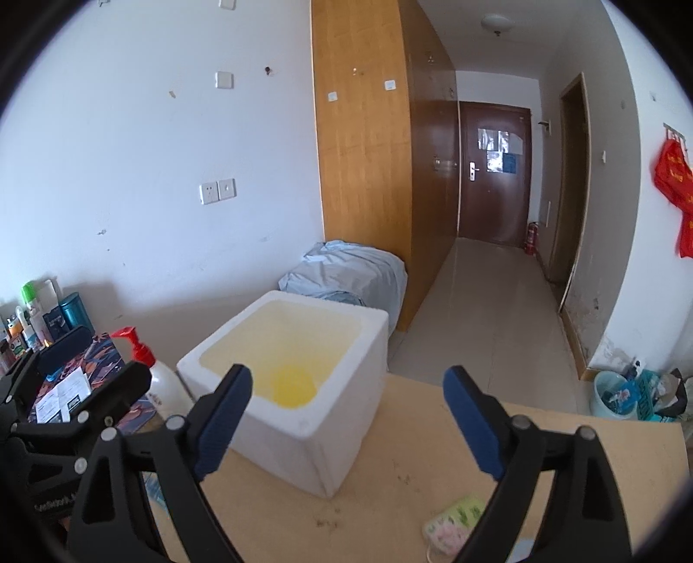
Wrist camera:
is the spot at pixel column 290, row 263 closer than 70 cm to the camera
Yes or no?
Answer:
no
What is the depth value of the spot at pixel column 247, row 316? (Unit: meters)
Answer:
It's roughly 0.310 m from the lens.
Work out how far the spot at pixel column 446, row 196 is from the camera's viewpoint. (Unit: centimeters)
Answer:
I'd estimate 237.2 cm.
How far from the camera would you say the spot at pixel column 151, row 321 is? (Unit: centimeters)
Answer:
Maybe 80.7 cm.
